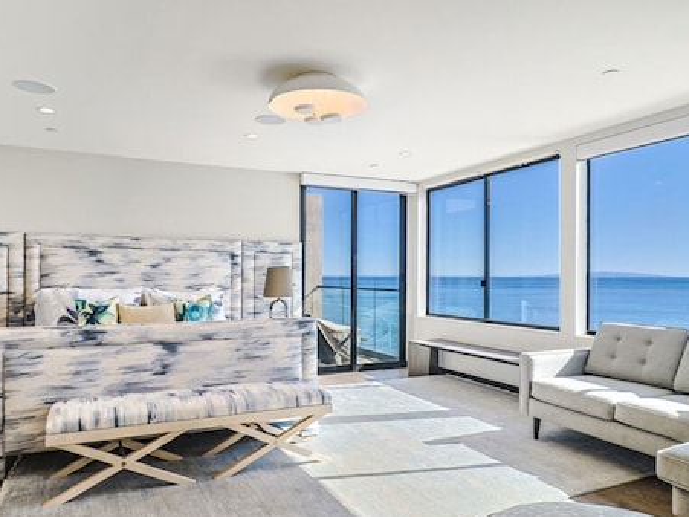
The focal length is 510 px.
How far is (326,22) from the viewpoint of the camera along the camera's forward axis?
2590 mm

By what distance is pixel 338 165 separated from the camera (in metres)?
5.93

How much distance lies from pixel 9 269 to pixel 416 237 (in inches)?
183

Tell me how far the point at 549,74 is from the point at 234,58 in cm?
193

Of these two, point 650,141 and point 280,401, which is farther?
point 650,141

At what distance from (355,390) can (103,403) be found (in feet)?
9.89

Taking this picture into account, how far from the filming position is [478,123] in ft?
14.2

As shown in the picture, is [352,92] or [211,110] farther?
[211,110]

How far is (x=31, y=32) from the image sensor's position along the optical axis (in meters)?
2.68

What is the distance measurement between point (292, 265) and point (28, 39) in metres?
3.76

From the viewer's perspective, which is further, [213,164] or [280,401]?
[213,164]

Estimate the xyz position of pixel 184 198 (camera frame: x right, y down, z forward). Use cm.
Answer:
(-178, -66, 569)

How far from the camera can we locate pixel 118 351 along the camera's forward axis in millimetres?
3049

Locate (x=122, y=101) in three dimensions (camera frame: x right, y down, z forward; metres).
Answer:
(-1.60, -1.13, 3.73)

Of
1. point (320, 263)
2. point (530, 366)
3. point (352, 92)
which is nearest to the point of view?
point (352, 92)

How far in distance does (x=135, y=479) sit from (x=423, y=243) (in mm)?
4845

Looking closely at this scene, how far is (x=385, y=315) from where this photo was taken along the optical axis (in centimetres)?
701

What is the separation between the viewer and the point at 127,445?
9.93ft

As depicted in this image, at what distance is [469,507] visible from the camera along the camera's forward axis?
8.59 feet

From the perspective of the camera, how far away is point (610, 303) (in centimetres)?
474

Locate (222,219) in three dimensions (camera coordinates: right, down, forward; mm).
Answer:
(-1397, -440, 5874)

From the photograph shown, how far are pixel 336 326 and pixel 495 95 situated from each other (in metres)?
3.79

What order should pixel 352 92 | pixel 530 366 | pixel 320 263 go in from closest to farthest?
pixel 352 92 → pixel 530 366 → pixel 320 263
